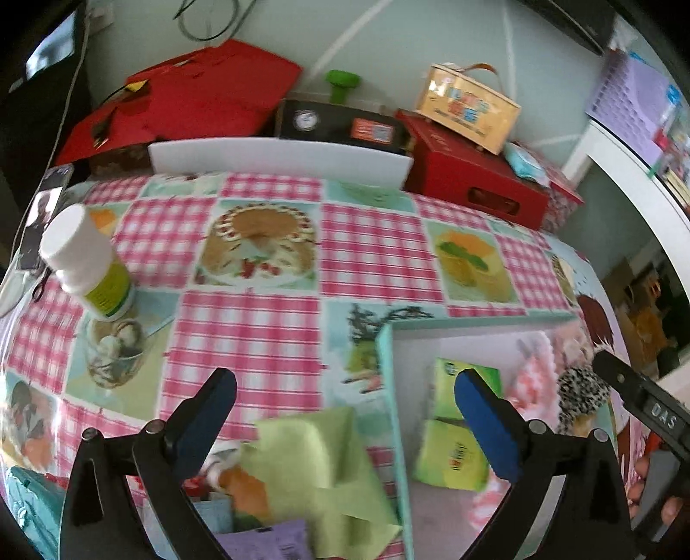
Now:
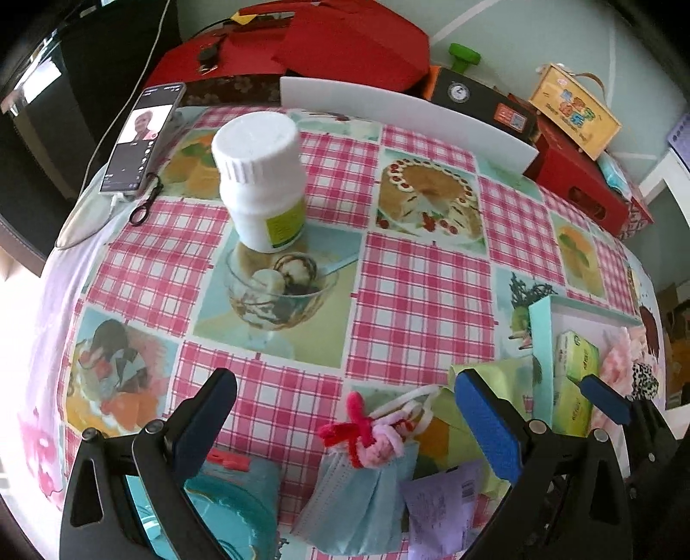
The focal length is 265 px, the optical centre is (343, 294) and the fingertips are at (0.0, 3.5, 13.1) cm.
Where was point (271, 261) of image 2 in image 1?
[112, 328]
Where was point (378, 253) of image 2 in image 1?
[192, 310]
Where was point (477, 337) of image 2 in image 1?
[296, 386]
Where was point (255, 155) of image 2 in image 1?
[56, 251]
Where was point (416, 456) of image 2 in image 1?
[228, 512]
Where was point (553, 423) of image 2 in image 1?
[415, 479]
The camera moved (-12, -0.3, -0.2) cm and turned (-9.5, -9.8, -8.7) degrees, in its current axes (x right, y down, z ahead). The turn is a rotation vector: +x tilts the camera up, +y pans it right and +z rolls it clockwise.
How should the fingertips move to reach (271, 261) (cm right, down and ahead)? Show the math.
In image 1: (112, 328)
Lens distortion: too large to triangulate
Depth by eye: about 20.6 cm
Right of the camera: about -5.8 cm
Down from the camera: about -2.7 cm
From the fingertips = (right, down, depth) - fingertips = (-5.8, -2.7, 20.6) - (0.0, 3.5, 13.1) = (-5.8, -6.2, 7.5) cm
Is that point where the fingertips would close? no
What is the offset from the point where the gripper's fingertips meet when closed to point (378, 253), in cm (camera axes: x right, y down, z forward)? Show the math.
In image 1: (192, 310)
Lens distortion: too large to triangulate
Depth by eye: about 21.7 cm
Right of the camera = (x - centre x) * depth / focal length = (378 - 343) * 21.7 / 265 = 2.9 cm
Down from the camera = (y - centre y) * depth / focal length = (253 - 294) * 21.7 / 265 = -3.4 cm
From the fingertips = (right, down, depth) - fingertips = (2.9, -3.4, 21.7) - (0.0, 3.5, 13.1) = (2.9, -6.9, 8.6) cm
Is that point where the fingertips would close? no
